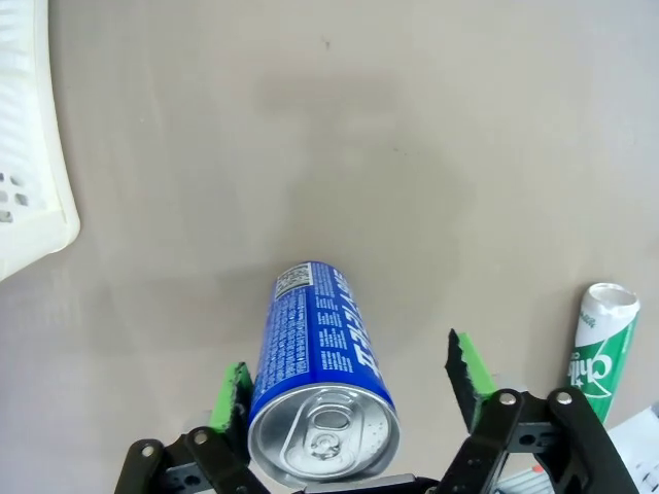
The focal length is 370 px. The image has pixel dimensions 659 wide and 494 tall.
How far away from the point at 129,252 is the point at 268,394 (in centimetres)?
17.0

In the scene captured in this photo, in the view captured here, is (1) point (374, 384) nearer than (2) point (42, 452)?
Yes

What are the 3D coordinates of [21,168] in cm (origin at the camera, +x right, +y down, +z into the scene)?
(-17.8, -4.9, 15.7)

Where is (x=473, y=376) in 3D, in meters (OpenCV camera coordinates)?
(0.047, 0.040, 0.112)

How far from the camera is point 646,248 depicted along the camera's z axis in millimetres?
256

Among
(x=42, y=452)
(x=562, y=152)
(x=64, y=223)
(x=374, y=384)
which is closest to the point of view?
(x=374, y=384)

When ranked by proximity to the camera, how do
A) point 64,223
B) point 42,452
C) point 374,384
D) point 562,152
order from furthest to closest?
point 42,452 > point 562,152 > point 64,223 > point 374,384

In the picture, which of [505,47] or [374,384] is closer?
[374,384]

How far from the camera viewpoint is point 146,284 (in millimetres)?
228

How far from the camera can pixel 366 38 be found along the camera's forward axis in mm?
195

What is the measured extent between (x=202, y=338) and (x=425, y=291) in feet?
0.511

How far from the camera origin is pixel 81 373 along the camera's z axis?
0.802 feet

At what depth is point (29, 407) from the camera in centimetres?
25.3

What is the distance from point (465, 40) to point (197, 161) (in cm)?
18.3

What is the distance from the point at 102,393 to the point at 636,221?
0.476 metres

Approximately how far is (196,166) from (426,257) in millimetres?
156

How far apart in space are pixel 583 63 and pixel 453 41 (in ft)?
0.364

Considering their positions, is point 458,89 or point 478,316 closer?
point 458,89

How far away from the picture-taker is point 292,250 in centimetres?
22.9

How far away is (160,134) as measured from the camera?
201 millimetres

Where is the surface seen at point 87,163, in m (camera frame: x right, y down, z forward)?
(-0.158, -0.059, 0.200)

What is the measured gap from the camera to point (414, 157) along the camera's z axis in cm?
21.9

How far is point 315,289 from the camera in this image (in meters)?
0.177
